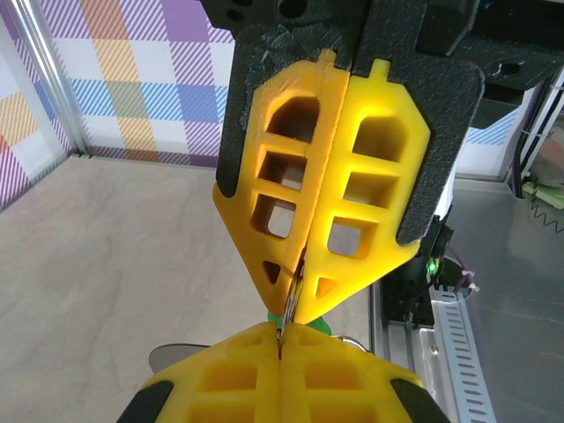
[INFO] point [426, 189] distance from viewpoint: 3 inches
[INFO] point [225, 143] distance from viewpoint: 3 inches
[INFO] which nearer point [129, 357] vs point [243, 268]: point [129, 357]
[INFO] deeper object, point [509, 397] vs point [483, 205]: point [483, 205]
